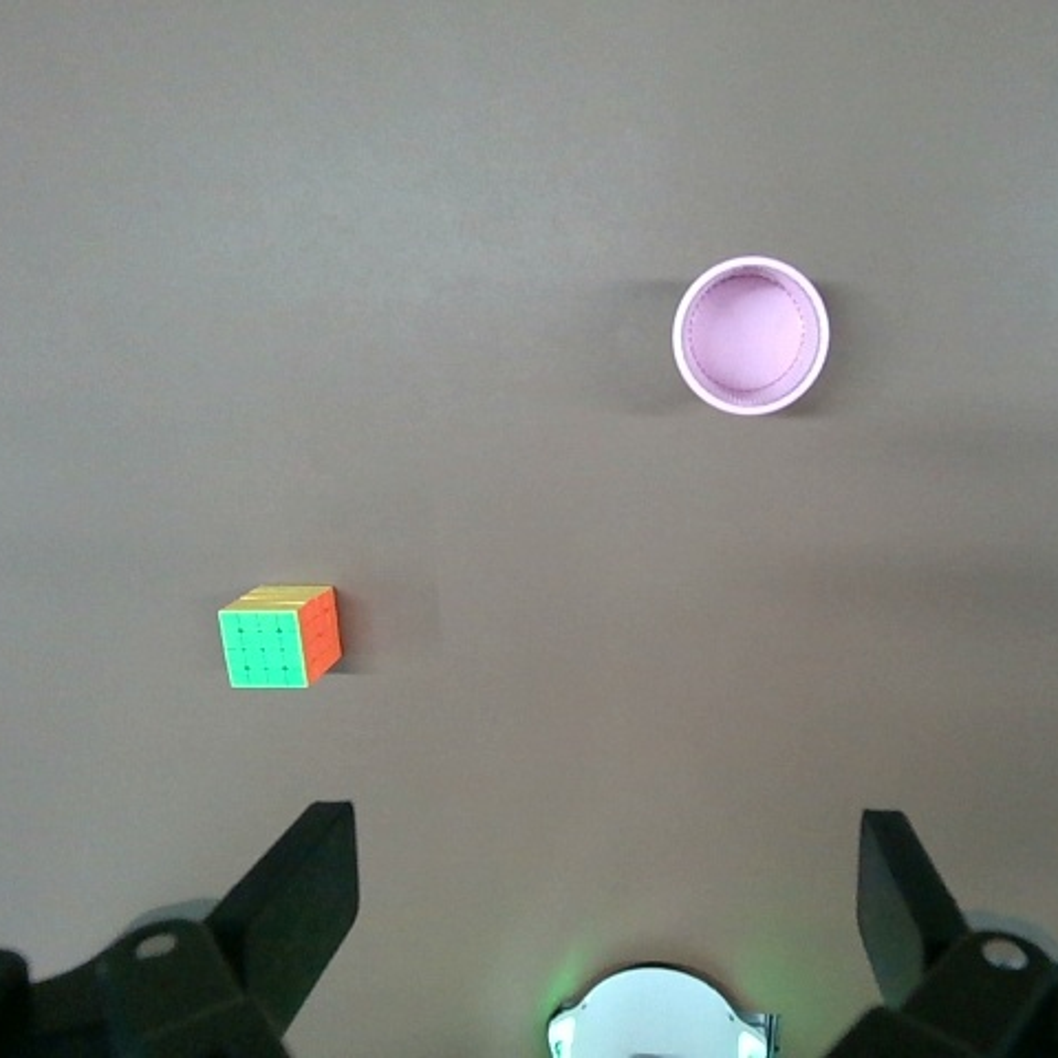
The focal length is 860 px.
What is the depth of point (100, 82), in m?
0.57
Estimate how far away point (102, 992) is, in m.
0.10
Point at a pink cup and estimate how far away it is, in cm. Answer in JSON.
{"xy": [750, 320], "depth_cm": 57.9}
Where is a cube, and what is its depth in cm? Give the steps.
Pixel: (281, 629)
Opposite edges: (276, 588), (284, 687)
Apparent span = √((284 - 276)² + (687 - 588)²) = 99 px
Real span ≈ 7.6 cm
Distance from the camera = focal length · real span / apparent span = 860 · 7.6 / 99 = 66.0 cm
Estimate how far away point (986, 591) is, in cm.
62.1
